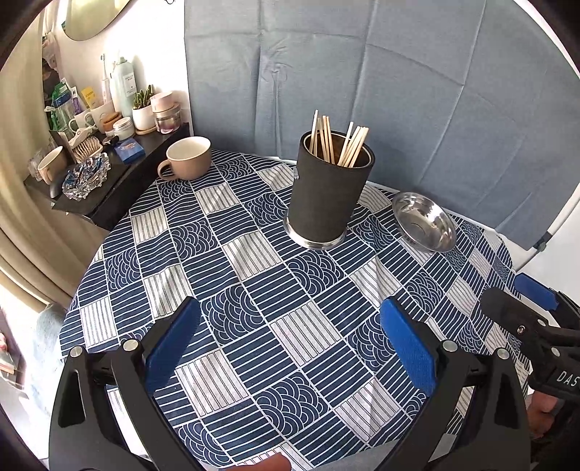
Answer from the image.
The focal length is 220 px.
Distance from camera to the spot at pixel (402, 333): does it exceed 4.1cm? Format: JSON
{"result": true}

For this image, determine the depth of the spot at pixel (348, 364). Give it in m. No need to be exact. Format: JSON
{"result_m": 0.26}

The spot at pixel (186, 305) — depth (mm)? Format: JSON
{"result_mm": 96}

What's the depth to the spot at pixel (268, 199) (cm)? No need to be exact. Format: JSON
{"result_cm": 43}

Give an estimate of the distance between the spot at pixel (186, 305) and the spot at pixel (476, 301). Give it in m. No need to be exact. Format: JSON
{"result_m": 0.52}

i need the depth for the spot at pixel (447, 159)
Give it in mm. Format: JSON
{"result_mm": 382}

